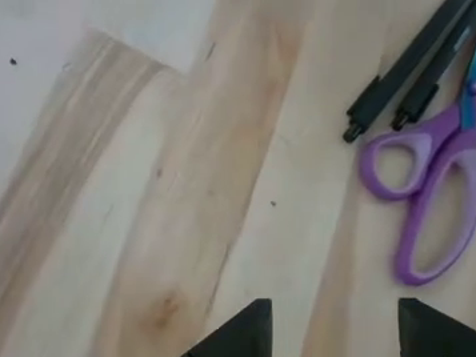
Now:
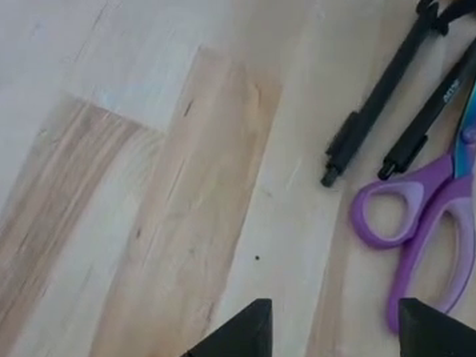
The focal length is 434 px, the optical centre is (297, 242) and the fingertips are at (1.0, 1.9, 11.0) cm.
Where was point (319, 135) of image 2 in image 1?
[338, 90]
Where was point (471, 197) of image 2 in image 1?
out of view
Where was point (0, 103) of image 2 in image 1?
[26, 31]
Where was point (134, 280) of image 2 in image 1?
[154, 217]
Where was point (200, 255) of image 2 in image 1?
[219, 196]
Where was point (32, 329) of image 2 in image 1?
[57, 257]
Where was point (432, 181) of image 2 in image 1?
[440, 133]
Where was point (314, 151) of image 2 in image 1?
[331, 101]
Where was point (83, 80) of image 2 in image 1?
[108, 15]
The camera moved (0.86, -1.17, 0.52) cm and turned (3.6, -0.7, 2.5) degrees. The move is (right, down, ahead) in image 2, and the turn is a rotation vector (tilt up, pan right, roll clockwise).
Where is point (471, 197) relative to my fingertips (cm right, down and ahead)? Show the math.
Match in image 1: out of view, so can't triangulate
Depth ≈ 24.1 cm
Right of the camera = (x - centre x) * depth / focal length = (471 - 297) * 24.1 / 434 = 9.7 cm
Down from the camera = (y - centre y) * depth / focal length = (197 - 242) * 24.1 / 434 = -2.5 cm
Offset = (right, down, depth) - fingertips = (9.7, -2.5, 24.1) - (1.0, 1.9, 11.0) = (8.7, -4.4, 13.1) cm
Between the fingers? no
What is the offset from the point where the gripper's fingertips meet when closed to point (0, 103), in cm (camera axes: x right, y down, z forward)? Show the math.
Match in image 1: (26, 31)
Lens distortion: small
With the camera's turn undone = (26, 31) rotated by (-3.6, 0.7, -2.5) degrees = (32, 77)
Disparity in x = 32 - 0 = 32 px
Pixels from centre = 32 - 297 = -265 px
Depth = (focal length * move right - pixels from centre * move ahead) / disparity = (434 * 0.86 - (-265) * 0.52) / 32 = (373.24 - (-137.8)) / 32 = 511.04 / 32 = 16.0 cm
Right of the camera ≈ -11.1 cm
Down from the camera ≈ -5.2 cm
Offset = (right, down, depth) - fingertips = (-11.1, -5.2, 16.0) - (1.0, 1.9, 11.0) = (-12.1, -7.1, 5.0) cm
Between the fingers? no
